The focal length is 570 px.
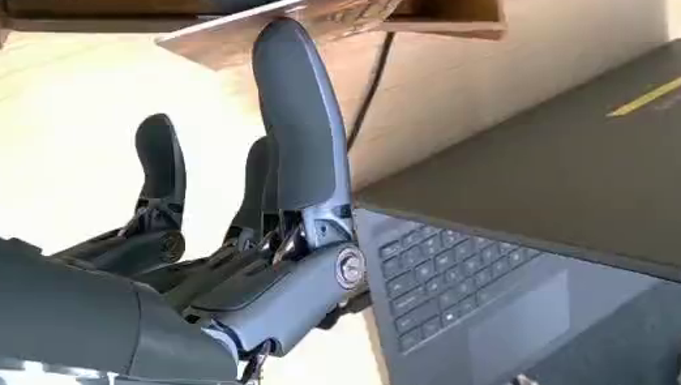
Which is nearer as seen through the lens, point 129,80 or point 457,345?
point 129,80

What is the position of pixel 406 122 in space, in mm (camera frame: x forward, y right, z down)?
(411, 47, -51)

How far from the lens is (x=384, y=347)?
458mm

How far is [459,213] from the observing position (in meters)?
0.283

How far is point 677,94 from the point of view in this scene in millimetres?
343

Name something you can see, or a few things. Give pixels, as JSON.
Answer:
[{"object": "card", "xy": [309, 13]}]

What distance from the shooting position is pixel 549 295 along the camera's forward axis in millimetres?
545

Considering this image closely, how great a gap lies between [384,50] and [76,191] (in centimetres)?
21.4

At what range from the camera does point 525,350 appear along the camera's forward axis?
554mm

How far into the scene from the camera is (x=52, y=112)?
0.294 metres

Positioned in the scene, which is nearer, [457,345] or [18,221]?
[18,221]

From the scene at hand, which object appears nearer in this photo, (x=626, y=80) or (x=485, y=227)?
(x=485, y=227)

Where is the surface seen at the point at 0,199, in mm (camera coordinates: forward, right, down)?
(295, -183, 4)

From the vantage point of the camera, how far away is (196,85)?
32.8cm

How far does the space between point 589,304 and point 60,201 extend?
502mm

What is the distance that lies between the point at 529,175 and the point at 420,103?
13.1 cm

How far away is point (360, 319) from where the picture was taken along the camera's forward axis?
44.8cm

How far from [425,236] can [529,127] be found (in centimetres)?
11.0
